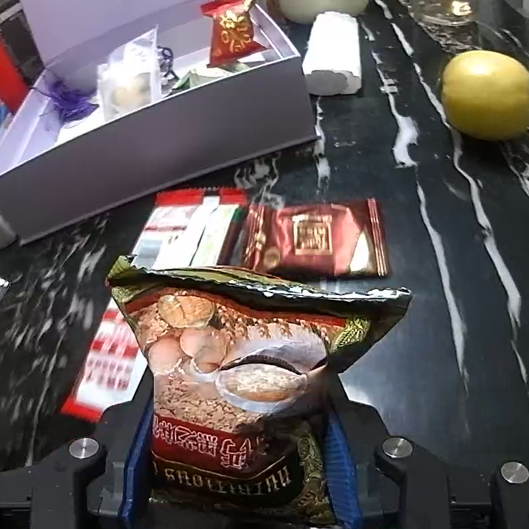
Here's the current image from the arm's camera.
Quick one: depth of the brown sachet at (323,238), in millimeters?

Around 183 mm

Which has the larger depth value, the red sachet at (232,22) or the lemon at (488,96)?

The red sachet

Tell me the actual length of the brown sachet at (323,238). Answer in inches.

Around 2.6 in

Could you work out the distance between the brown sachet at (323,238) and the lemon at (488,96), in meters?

Around 0.120 m

